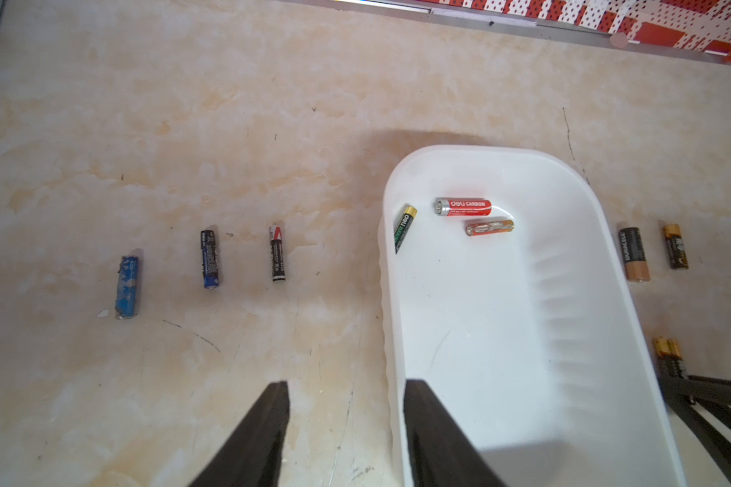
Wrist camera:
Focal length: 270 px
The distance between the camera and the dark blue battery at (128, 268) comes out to 8 in.
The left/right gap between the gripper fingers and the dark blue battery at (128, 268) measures 6 in to the left.
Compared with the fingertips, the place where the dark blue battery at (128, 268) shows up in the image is higher.
